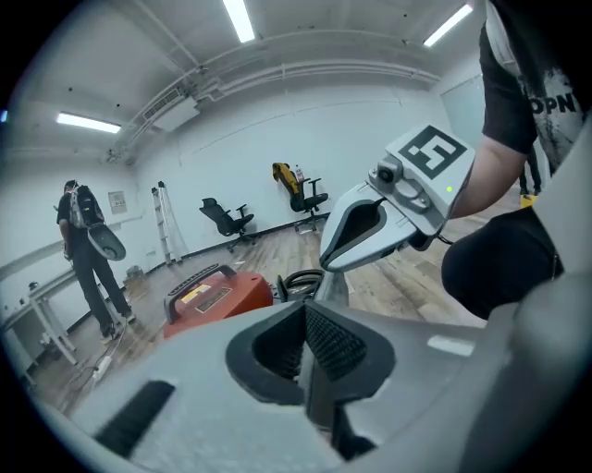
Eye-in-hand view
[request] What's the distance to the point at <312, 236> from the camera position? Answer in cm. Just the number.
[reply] 191.9
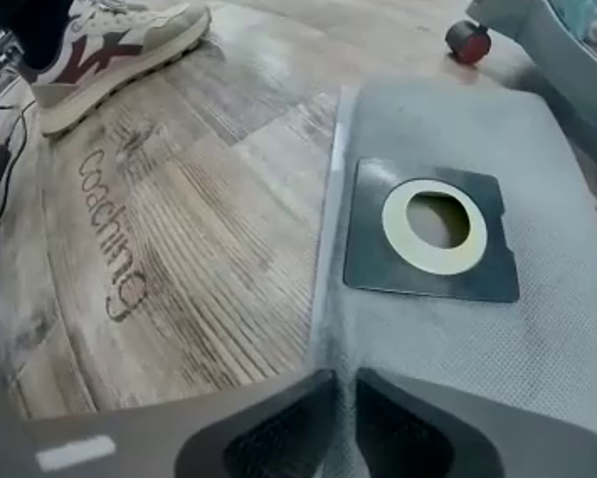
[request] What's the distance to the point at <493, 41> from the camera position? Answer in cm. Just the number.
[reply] 26.7
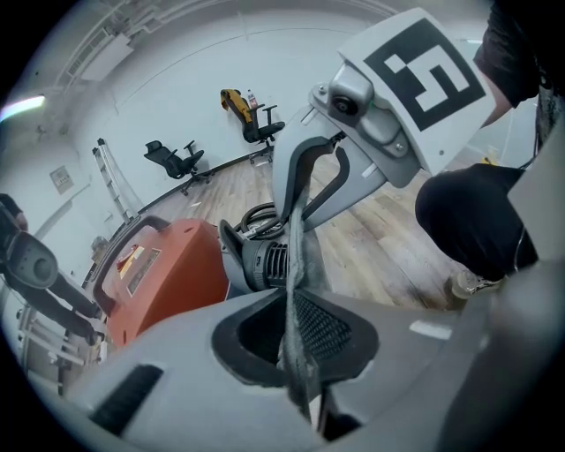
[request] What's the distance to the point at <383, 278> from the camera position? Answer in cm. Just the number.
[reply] 42.0
